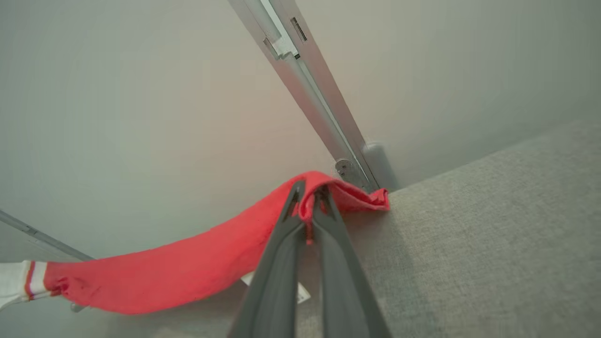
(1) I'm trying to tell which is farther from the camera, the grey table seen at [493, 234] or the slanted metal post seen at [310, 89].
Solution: the slanted metal post
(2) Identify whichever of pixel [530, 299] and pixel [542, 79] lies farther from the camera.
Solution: pixel [542, 79]
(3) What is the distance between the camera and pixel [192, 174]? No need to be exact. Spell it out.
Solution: fifty-four centimetres
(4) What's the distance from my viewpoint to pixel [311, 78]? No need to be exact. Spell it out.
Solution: forty centimetres
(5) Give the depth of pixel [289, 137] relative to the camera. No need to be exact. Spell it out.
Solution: forty-seven centimetres
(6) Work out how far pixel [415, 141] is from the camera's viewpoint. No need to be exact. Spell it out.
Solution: forty-six centimetres
